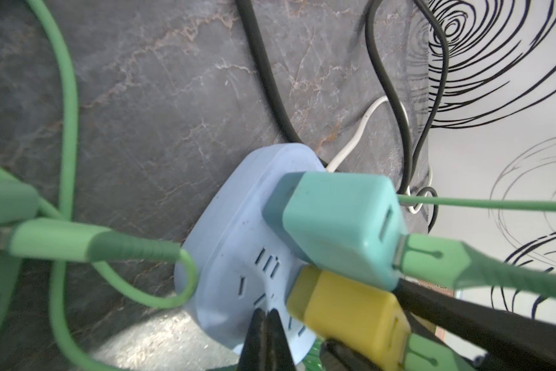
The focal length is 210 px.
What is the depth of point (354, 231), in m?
0.064
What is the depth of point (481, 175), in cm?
37.9
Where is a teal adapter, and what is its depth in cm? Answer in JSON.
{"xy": [335, 215], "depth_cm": 6.9}
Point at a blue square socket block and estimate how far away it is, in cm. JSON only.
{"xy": [248, 264], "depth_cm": 9.1}
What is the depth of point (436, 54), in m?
0.372
